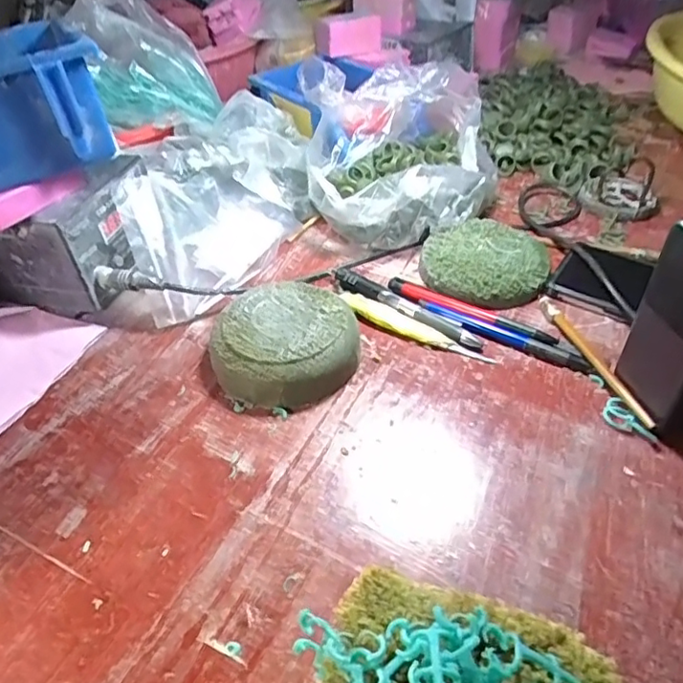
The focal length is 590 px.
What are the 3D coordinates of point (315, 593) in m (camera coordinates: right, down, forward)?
(-0.014, 0.132, 0.308)

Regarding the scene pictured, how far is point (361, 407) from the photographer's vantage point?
0.40 meters

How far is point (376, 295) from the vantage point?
18.74 inches

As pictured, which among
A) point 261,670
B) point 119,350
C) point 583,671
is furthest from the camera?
point 119,350

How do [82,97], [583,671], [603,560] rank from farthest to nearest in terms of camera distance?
[82,97]
[603,560]
[583,671]

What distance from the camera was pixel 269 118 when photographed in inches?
24.07

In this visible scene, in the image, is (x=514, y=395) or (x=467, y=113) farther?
(x=467, y=113)

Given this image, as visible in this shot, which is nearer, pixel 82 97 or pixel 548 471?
pixel 548 471

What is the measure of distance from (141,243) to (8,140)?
0.370 feet

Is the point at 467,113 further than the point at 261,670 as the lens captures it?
Yes

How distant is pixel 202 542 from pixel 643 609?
9.23 inches

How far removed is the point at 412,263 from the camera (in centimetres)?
53.0

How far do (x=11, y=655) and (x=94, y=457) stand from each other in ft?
0.39

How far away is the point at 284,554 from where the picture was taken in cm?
32.5

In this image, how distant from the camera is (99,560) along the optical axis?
325 mm

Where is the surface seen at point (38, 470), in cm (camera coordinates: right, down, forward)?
(-19.2, 8.1, 37.2)

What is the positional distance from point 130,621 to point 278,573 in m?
0.08

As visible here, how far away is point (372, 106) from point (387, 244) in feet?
0.51

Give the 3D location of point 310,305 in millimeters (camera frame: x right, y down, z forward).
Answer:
(-23, -26, 429)

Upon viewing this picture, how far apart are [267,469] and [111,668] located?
131mm

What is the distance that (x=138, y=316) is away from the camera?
48.5 centimetres

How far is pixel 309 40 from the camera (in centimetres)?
74.7

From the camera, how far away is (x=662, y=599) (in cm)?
30.1
